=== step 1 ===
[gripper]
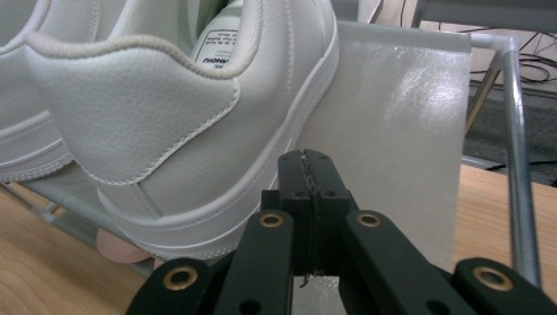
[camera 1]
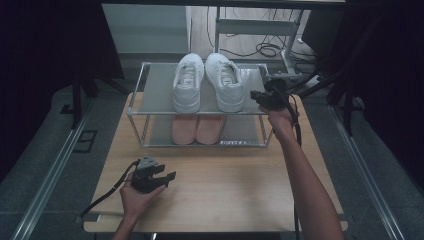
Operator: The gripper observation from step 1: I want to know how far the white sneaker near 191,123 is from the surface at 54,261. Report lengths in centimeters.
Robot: About 37.9 centimeters, straight-line.
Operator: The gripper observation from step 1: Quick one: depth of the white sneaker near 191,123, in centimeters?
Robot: Maybe 10.4 centimeters.
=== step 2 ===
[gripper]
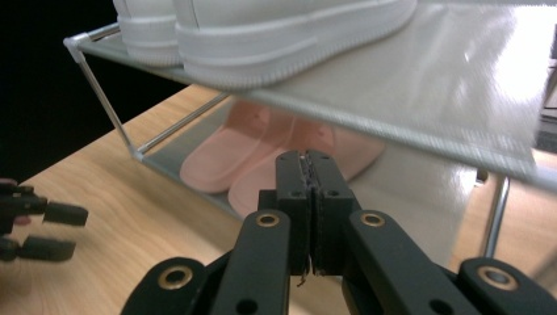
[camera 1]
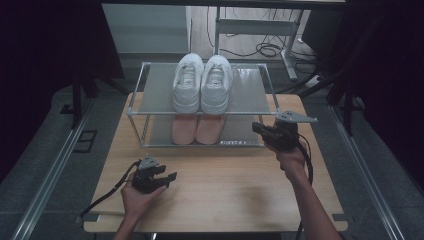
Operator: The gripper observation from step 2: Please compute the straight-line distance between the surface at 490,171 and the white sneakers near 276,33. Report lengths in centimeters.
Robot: It comes to 13.7 centimeters.
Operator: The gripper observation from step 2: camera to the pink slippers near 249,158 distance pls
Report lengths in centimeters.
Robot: 38.3 centimeters.
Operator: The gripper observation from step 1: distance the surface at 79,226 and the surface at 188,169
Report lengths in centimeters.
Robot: About 35.8 centimeters apart.
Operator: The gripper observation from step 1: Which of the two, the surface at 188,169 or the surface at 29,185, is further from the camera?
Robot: The surface at 29,185 lies farther out.
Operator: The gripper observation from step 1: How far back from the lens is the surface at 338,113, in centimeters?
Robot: Close to 20.6 centimeters.
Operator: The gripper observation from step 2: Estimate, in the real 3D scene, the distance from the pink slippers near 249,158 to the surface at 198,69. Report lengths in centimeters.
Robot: approx 19.7 centimeters
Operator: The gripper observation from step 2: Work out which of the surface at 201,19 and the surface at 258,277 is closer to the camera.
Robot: Closer: the surface at 258,277
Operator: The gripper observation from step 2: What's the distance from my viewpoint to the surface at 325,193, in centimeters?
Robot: It's roughly 8.0 centimeters from the lens.
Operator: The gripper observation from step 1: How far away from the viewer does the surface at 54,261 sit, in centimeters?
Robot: The camera is 35.4 centimeters from the surface at 54,261.
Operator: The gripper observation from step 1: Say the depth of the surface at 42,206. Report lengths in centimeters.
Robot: 40.2 centimeters or so.
